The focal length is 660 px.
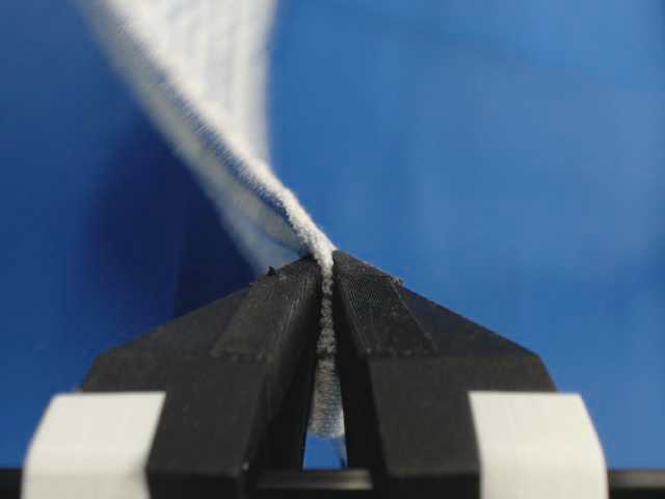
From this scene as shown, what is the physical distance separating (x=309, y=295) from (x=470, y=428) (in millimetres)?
58

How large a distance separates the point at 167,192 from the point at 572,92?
0.242 metres

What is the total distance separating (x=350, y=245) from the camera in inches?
12.42

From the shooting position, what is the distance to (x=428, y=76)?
357 mm

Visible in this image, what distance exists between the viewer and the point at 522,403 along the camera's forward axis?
0.077 metres

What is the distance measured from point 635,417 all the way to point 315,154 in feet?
0.692

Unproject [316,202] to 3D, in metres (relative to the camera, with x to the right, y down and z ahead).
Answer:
(-0.002, -0.021, 0.317)

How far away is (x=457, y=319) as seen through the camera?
10.9cm

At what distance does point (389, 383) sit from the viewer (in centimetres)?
8.8

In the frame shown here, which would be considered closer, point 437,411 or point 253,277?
point 437,411

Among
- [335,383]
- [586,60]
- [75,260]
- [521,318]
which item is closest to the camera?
[335,383]

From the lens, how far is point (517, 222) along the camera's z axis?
34.9cm

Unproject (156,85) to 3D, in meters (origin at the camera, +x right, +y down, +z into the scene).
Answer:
(-0.077, -0.075, 0.308)

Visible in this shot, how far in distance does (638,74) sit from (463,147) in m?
0.140

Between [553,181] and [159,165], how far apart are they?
21.1cm

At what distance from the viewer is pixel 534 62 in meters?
0.383

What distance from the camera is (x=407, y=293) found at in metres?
0.126

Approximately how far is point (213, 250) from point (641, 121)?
10.68 inches

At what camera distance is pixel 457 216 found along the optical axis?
13.35 inches

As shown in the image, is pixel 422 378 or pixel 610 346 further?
pixel 610 346

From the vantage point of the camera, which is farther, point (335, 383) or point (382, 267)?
point (382, 267)

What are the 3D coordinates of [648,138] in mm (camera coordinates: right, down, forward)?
(196, -64, 392)

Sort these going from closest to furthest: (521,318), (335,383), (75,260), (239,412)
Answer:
(239,412) → (335,383) → (75,260) → (521,318)
